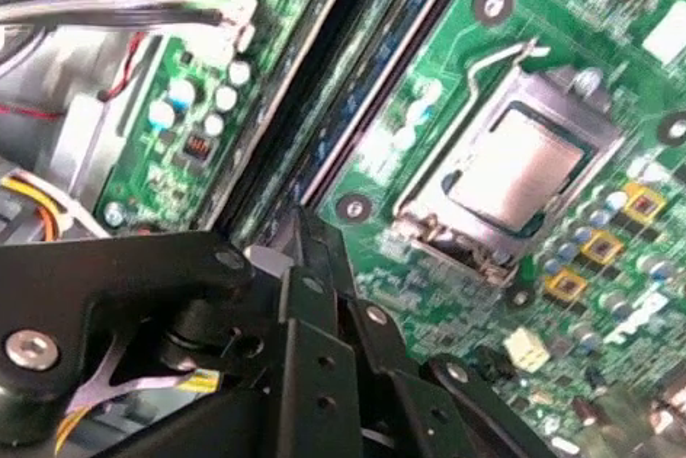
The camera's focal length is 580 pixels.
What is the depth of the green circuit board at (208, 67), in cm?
18.5
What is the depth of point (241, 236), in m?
0.210
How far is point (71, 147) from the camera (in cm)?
20.1
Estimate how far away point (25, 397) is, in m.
0.069
